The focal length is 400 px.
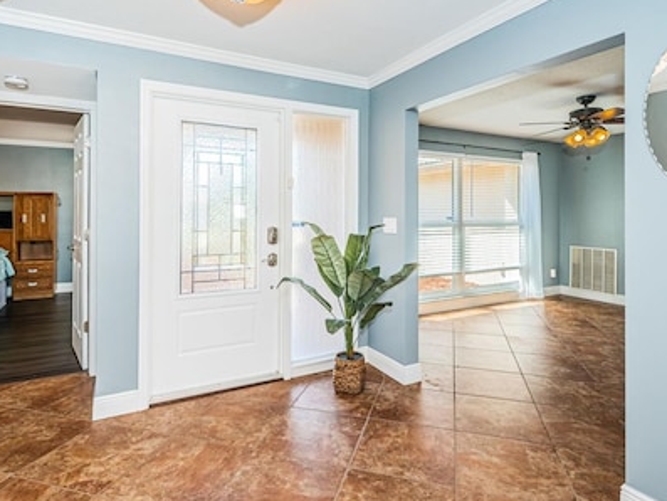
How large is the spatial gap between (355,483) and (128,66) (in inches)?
109

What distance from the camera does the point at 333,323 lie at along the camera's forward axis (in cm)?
280

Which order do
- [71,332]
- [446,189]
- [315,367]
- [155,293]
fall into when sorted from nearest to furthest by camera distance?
[155,293], [315,367], [71,332], [446,189]

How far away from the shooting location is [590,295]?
610 centimetres

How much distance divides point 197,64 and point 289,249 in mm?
1490

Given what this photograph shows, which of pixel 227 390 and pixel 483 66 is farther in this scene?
pixel 227 390

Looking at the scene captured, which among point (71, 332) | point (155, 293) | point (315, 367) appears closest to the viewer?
point (155, 293)

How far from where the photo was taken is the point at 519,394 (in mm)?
2954

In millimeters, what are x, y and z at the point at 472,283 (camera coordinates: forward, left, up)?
(5762, -2013, -442)

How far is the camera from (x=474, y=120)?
483 centimetres

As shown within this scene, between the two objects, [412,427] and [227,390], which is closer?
[412,427]

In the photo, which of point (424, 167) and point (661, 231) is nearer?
point (661, 231)

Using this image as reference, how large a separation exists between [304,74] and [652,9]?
85.1 inches

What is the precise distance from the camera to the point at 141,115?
2.53 meters

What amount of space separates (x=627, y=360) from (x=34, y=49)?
349 centimetres

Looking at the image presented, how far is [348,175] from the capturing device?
3.34 meters

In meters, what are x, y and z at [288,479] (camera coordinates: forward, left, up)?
(2.00, 0.22, -1.10)

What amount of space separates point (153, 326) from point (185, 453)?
2.83ft

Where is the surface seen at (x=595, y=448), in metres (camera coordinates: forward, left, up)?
(2.27, -1.45, -1.08)

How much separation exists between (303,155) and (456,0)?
1599 millimetres

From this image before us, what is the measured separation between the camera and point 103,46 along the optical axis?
2.40m

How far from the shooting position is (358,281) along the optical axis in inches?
109

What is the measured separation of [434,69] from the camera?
2644 mm
